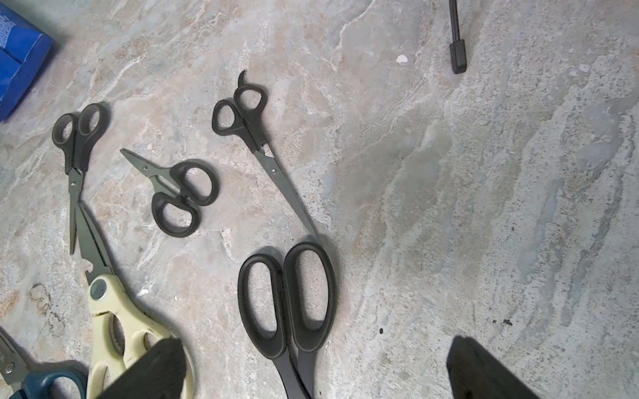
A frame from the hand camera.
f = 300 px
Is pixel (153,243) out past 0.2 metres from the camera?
yes
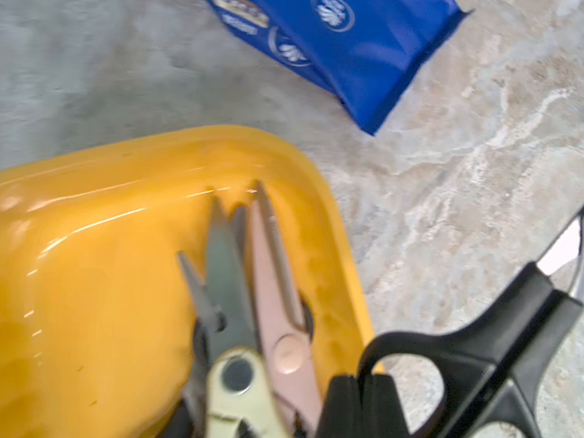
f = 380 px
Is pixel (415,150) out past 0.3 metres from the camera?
no
